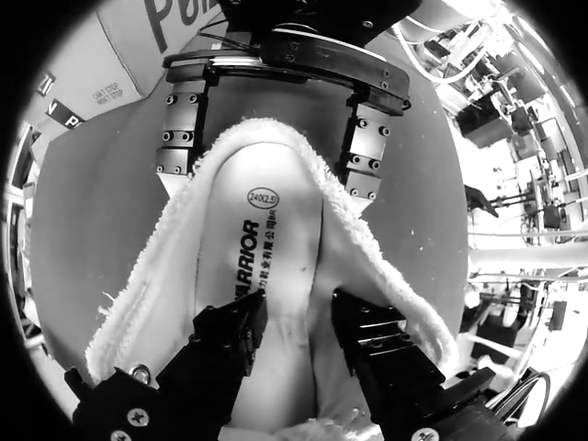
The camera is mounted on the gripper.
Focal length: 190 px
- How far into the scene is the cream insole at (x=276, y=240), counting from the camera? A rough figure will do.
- 10 cm
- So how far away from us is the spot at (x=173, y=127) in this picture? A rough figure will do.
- 7 cm
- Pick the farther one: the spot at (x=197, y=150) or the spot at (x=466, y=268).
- the spot at (x=466, y=268)
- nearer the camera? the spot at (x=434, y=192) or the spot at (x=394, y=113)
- the spot at (x=394, y=113)
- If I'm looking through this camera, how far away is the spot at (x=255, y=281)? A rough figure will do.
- 11 cm
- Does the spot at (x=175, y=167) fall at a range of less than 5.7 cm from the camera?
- nope
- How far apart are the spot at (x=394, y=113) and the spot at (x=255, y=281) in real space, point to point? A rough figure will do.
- 12 cm
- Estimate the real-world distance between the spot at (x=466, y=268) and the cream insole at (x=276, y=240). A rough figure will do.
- 22 cm
